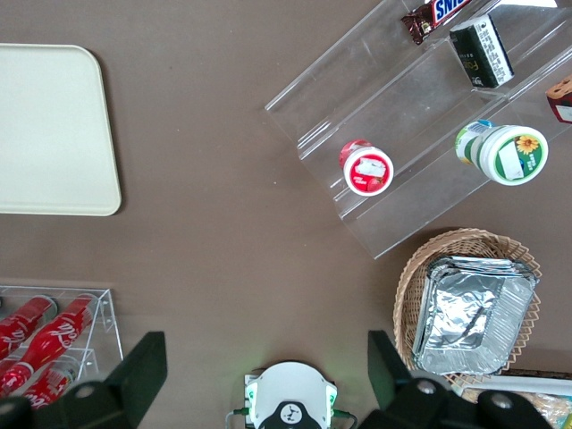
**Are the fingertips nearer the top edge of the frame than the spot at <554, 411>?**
Yes.

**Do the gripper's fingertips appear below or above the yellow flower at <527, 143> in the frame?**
In the frame, the gripper's fingertips are below the yellow flower at <527, 143>.

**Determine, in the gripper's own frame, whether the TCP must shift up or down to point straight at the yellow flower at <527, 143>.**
Go up.

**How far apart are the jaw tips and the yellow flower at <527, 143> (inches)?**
The gap is 11.7in.

